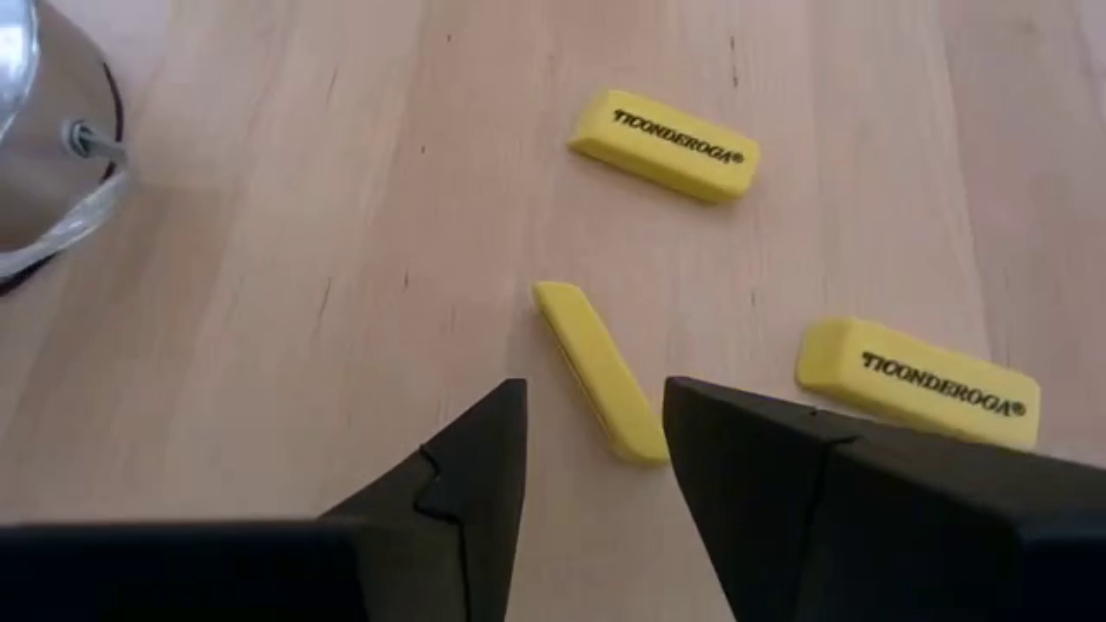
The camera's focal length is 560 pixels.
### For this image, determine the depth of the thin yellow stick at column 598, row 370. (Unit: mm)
About 152 mm.

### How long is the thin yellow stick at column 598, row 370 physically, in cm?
About 5.6 cm.

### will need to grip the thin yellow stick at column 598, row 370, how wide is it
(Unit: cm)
Probably around 1.4 cm.

